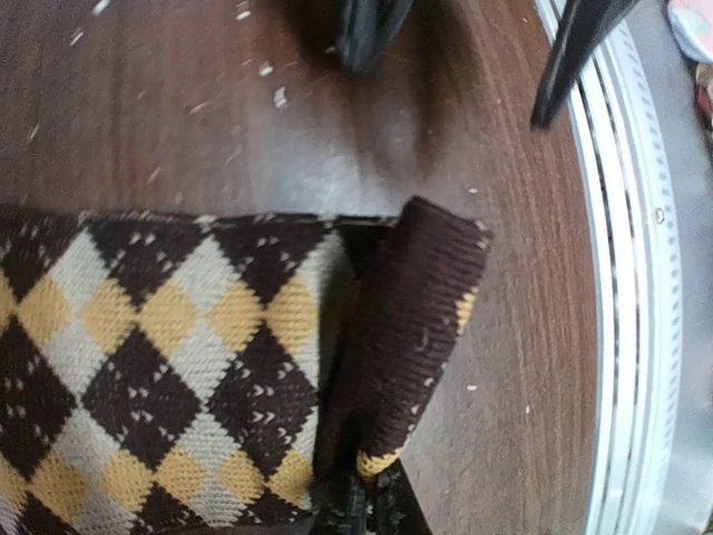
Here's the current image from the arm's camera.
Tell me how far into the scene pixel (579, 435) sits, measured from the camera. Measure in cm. Around 14.9 cm.
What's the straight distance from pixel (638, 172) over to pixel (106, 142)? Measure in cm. Around 25.2 cm.
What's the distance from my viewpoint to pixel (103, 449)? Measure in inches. Around 2.5 in.
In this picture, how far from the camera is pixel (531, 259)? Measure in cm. Around 13.1 cm.
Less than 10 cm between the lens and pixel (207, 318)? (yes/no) Yes.
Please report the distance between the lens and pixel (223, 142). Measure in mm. Around 84 mm.
